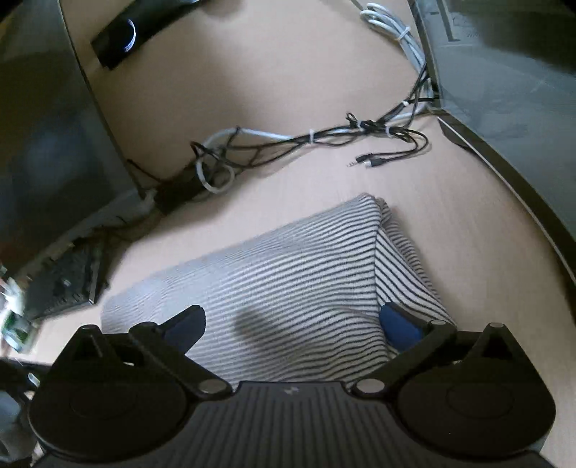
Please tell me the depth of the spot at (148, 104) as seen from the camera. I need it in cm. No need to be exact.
It's 39cm away.
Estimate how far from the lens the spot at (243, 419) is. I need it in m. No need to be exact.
Around 0.04m.
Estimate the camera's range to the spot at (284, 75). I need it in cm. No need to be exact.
36cm from the camera.
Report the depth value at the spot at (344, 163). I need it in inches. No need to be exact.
Maybe 13in.
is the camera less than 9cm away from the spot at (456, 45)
No
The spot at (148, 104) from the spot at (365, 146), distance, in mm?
Around 368mm.
